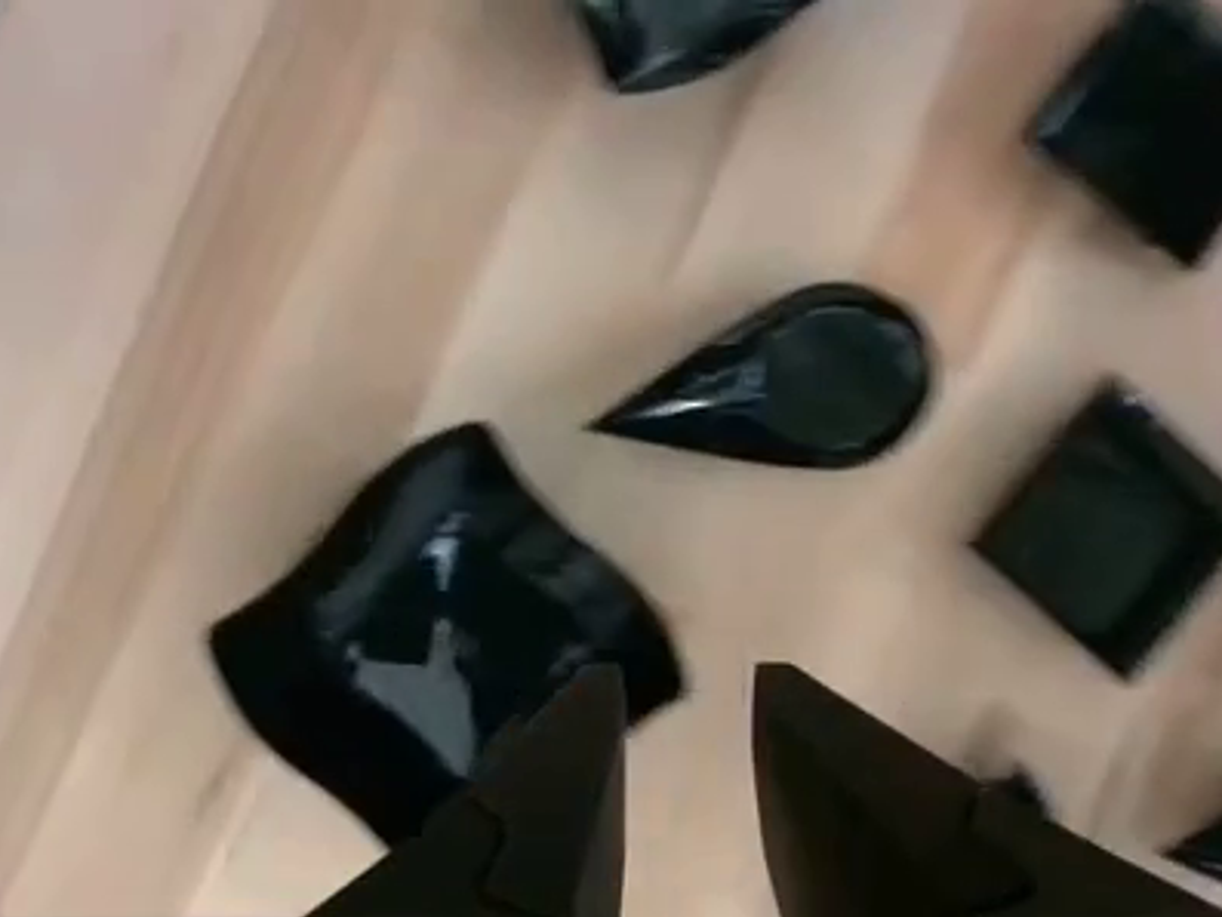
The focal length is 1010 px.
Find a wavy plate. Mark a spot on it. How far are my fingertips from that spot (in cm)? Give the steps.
Where the fingertips would meet: pixel (712, 724), depth: about 10.9 cm
Wavy plate: pixel (441, 629), depth: about 23.1 cm
Ahead = object depth - fingertip depth = 23.1 - 10.9 = 12.2 cm
Right of the fingertips: about -5.0 cm
Down from the fingertips: about -0.1 cm
Total distance = sqrt(ahead^2 + right^2 + down^2) = sqrt(12.2^2 + (-5.0)^2 + (-0.1)^2) = 13.2 cm
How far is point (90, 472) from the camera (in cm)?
26.0
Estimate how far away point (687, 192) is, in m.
0.270
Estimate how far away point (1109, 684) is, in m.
0.285
